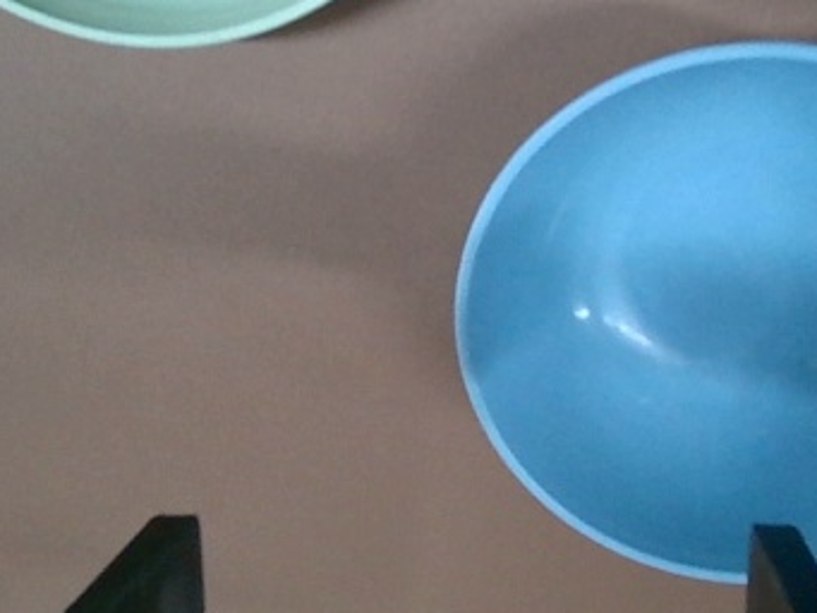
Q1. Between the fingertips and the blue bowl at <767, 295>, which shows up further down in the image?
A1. the fingertips

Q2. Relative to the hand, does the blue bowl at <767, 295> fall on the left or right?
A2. right

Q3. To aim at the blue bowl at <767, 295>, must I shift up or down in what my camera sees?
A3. up

